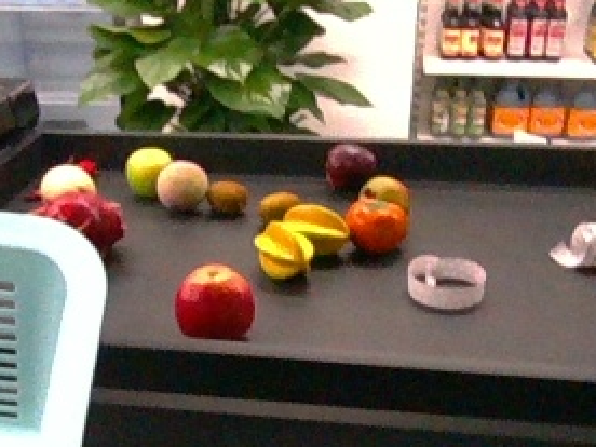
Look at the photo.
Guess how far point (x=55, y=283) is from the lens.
38.3 cm

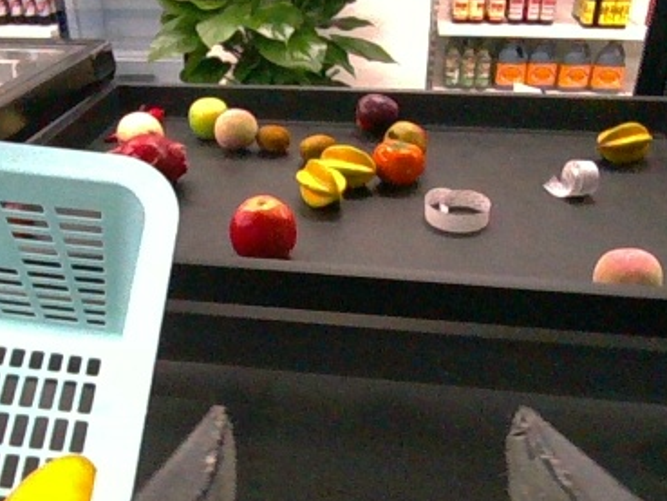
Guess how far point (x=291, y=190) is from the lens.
124.6 cm

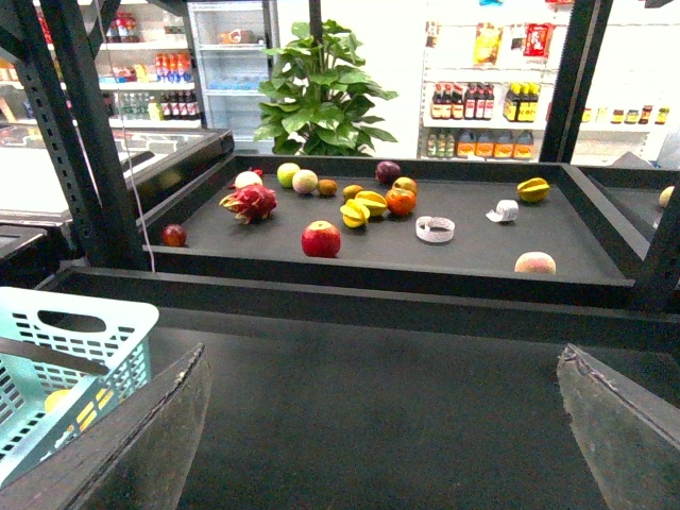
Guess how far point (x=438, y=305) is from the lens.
76.0 cm

